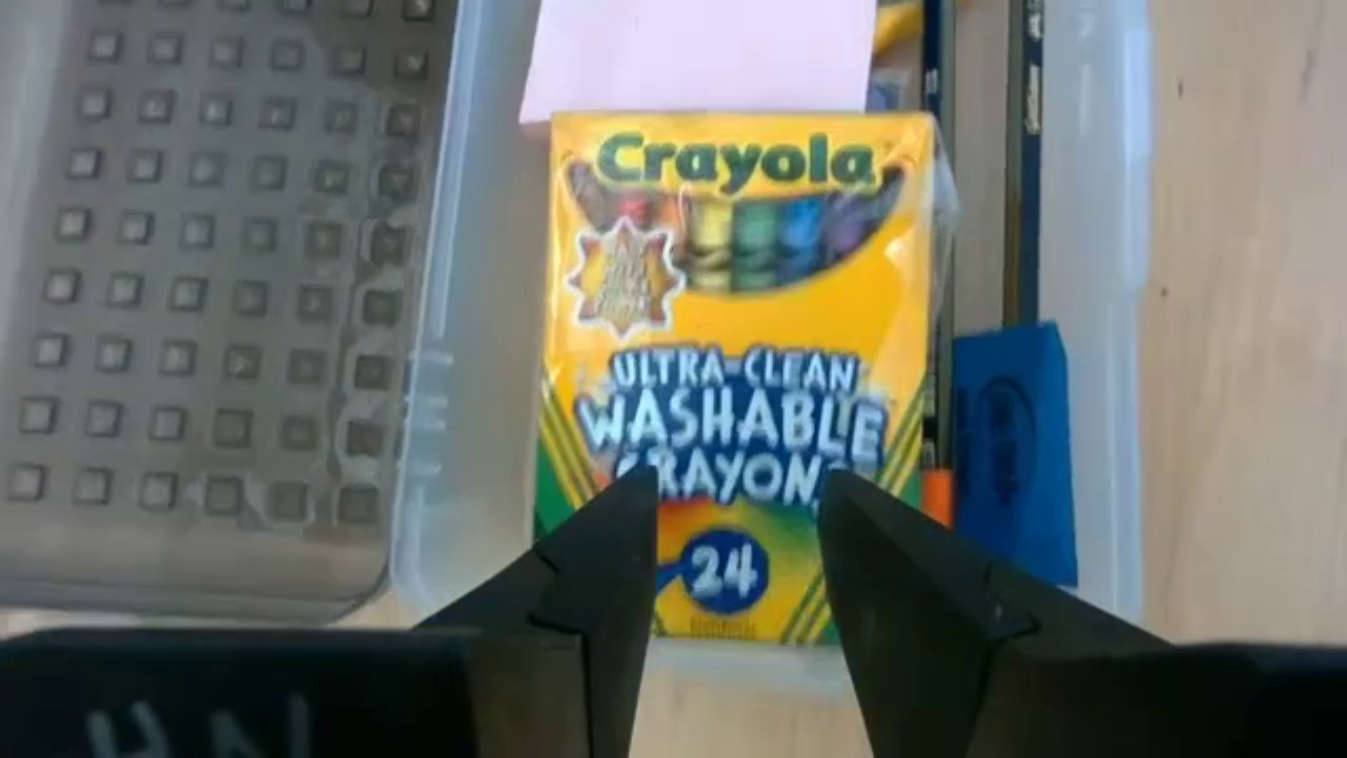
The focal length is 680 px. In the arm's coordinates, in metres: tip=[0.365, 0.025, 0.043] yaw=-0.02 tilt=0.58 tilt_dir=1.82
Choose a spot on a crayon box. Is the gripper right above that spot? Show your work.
Crayon box: pixel (733, 369)
Going straight down, the gripper lands at: (748, 506)
Gap right in the image ≈ -0.001 m
Gap up in the image ≈ 0.024 m
Image right, in the arm's axes = (cos(yaw), sin(yaw)) = (cos(-0.02), sin(-0.02)) = (1.000, -0.020)
Image up, in the arm's axes = (-sin(yaw), cos(yaw)) = (0.020, 1.000)
Move = gap right × image right + gap up × image up = -0.001 × (1.000, -0.020) + 0.024 × (0.020, 1.000) = (-0.001, 0.024) m
Goal = tip + move = (0.365, 0.025) + (-0.001, 0.024) = (0.364, 0.049) m
Length of the move = √((-0.001)² + 0.024²) = 0.024 m
Lined up (within 0.02 m)? 0.024 ≥ 0.02, so no
